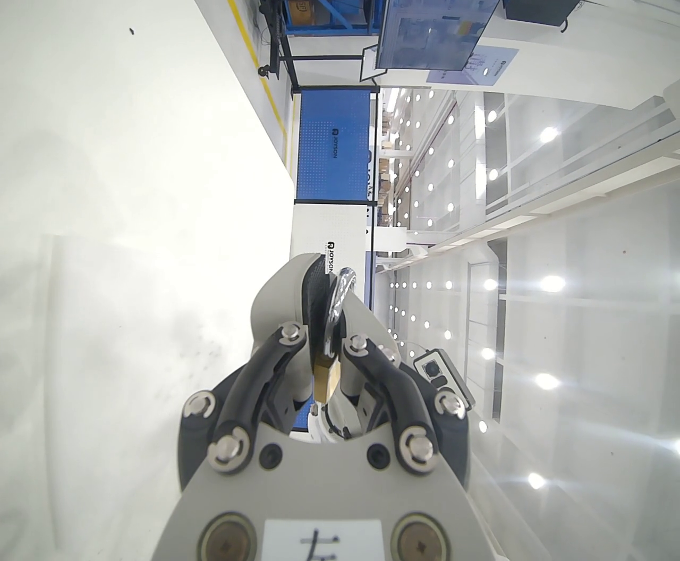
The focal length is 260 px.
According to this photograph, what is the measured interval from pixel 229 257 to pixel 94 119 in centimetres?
21.4

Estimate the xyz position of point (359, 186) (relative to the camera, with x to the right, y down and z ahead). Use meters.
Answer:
(0.378, -1.194, 3.192)

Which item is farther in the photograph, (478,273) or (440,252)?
(440,252)

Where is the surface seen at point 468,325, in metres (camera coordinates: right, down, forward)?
(2.958, 0.954, 5.357)

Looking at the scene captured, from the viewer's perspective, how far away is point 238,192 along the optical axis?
0.357 metres

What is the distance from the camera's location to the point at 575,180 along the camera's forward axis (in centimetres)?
335.9

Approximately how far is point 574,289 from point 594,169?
1.725 meters

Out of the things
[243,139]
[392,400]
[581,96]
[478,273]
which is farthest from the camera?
[478,273]

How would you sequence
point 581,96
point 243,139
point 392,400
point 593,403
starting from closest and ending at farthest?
1. point 392,400
2. point 243,139
3. point 581,96
4. point 593,403

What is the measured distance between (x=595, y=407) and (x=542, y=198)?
123.13 inches

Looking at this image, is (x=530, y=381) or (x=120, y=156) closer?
(x=120, y=156)

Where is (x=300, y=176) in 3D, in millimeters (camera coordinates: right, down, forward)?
(-373, -1339, 3244)

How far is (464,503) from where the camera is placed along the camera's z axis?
5.1 centimetres

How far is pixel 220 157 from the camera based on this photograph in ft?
0.976

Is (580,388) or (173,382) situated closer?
(173,382)

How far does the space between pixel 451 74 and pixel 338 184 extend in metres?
1.779

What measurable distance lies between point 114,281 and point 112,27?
16.5 centimetres

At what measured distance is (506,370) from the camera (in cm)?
456.6

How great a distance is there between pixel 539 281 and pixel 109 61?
5407 mm

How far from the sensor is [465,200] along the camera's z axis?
5.088 meters

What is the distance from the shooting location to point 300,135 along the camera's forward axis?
320.3cm

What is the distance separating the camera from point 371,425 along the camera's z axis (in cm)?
8.4

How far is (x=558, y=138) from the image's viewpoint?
3.533 meters
